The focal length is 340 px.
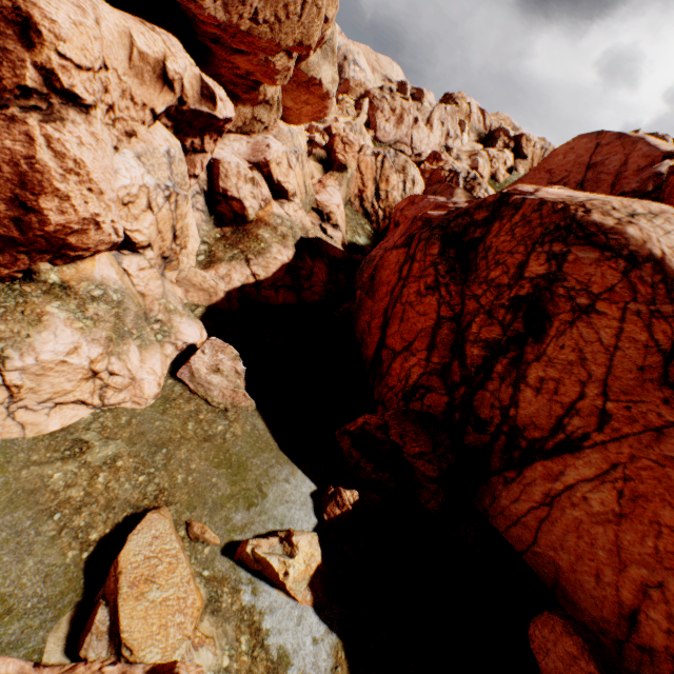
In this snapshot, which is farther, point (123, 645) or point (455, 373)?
point (455, 373)

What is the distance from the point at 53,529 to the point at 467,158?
65.6 meters

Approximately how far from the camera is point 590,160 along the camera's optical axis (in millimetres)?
33188

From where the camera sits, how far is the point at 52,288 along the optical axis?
1066 cm

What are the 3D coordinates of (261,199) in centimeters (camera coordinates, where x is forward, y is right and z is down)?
(2288, -511, -933)

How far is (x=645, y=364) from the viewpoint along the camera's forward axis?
1089 cm

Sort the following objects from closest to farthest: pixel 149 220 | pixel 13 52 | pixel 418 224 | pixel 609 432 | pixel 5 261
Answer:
pixel 13 52 < pixel 5 261 < pixel 609 432 < pixel 149 220 < pixel 418 224

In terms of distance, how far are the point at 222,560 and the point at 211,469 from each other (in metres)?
2.87

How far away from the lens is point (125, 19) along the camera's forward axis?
10.4 metres

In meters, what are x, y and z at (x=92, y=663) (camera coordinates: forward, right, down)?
(6.16, -4.47, 5.97)

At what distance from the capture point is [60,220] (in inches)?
364

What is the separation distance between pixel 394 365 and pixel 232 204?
590 inches

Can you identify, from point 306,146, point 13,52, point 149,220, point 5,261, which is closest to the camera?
point 13,52

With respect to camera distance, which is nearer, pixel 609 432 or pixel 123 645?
pixel 123 645

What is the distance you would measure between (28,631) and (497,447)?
14571 millimetres

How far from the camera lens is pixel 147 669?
653 centimetres

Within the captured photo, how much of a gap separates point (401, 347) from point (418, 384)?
6.90 feet

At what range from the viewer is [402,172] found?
37750 mm

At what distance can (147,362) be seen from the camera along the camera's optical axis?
42.5 feet

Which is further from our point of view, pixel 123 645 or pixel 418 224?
pixel 418 224

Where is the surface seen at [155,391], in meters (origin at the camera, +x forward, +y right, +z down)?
(12.77, -6.88, 2.05)

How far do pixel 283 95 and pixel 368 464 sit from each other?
26.7 m

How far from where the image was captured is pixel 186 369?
14.0 meters
